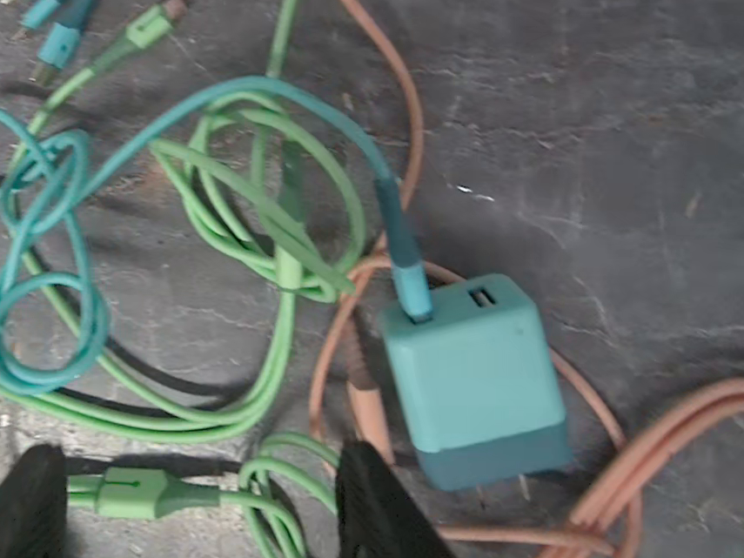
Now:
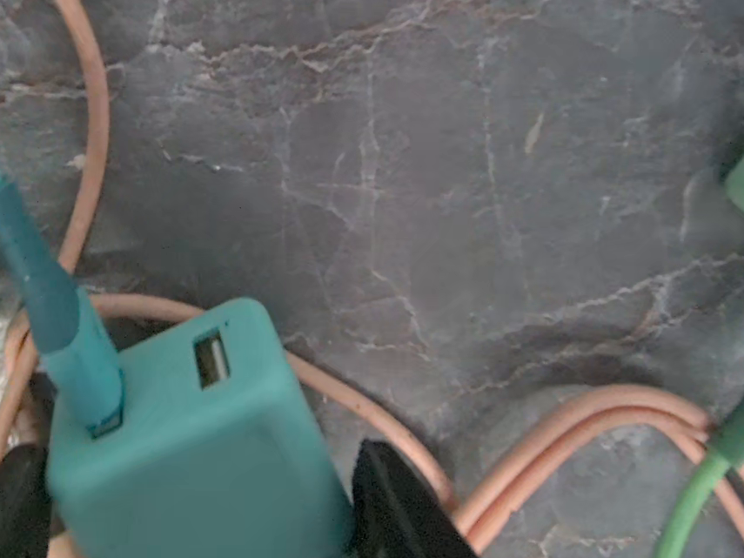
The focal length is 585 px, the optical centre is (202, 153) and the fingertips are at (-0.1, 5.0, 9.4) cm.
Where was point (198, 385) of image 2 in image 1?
[477, 307]
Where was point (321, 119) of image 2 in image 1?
[547, 176]
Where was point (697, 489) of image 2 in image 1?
out of view
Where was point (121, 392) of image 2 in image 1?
[431, 304]
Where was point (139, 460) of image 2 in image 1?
[442, 338]
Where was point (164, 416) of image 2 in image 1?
[458, 318]
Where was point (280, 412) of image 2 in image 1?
[527, 317]
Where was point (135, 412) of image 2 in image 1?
[438, 315]
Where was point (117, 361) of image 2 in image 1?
[428, 289]
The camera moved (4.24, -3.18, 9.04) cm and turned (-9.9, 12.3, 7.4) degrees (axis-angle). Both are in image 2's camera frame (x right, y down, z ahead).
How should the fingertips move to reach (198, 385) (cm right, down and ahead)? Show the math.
Match in image 1: (477, 307)
Lens distortion: small
Corrected for the turn = (477, 307) rotated by (9.9, -12.3, -7.4) degrees = (341, 170)
Parallax in y = 170 − 385 = -215 px
Pixels from centre = 170 − 153 = 17 px
Depth = (focal length × move down − pixels from centre × move ahead) ÷ parallax = (585 × (-3.18) − 17 × 9.04) ÷ (-215) = (-1860.3 − 153.68) ÷ (-215) = -2013.98 ÷ (-215) = 9.4 cm
Right of the camera ≈ -0.1 cm
Down from the camera ≈ 3.5 cm
Offset = (right, down, depth) − fingertips = (-0.1, 3.5, 9.4) − (-0.1, 5.0, 9.4) = (0.0, -1.5, 0.0) cm
Between the fingers? maybe
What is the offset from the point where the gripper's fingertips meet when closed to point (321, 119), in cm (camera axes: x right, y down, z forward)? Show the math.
Match in image 1: (547, 176)
Lens distortion: small
Corrected for the turn = (547, 176) rotated by (9.9, -12.3, -7.4) degrees = (392, 43)
Parallax in y = 43 − 119 = -76 px
Pixels from centre = 43 − 153 = -110 px
Depth = (focal length × move down − pixels from centre × move ahead) ÷ parallax = (585 × (-3.18) − (-110) × 9.04) ÷ (-76) = (-1860.3 − (-994.4)) ÷ (-76) = -865.9 ÷ (-76) = 11.4 cm
Right of the camera = (x − centre x) × depth ÷ focal length = (321 − 202) × 11.4 ÷ 585 = 2.3 cm
Down from the camera = (y − centre y) × depth ÷ focal length = (119 − 153) × 11.4 ÷ 585 = -0.7 cm
Offset = (right, down, depth) − fingertips = (2.3, -0.7, 11.4) − (-0.1, 5.0, 9.4) = (2.4, -5.7, 2.0) cm
Between the fingers? no
